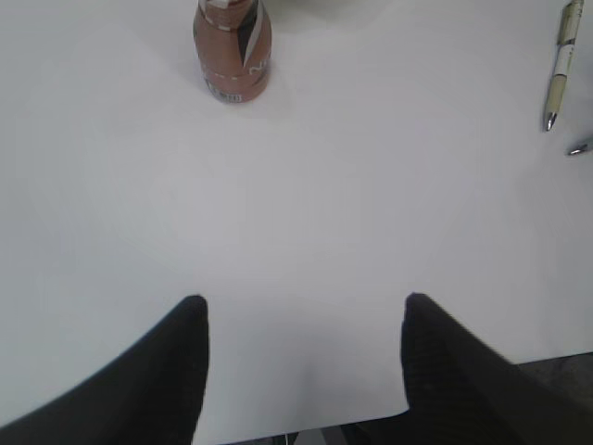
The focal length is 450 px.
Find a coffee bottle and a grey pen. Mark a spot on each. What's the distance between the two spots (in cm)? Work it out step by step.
Coffee bottle: at (232, 28), depth ≈ 29.8 cm
Grey pen: at (577, 150), depth ≈ 42.3 cm
Difference in the image plane ≈ 30.7 cm
Depth difference = 42.3 - 29.8 = 12.5 cm
Distance = sqrt(difference in the image plane^2 + depth difference^2) = sqrt(30.7^2 + 12.5^2) = 33.1 cm
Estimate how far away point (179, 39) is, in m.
0.40
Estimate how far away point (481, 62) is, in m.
0.43
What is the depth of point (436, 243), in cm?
39.3
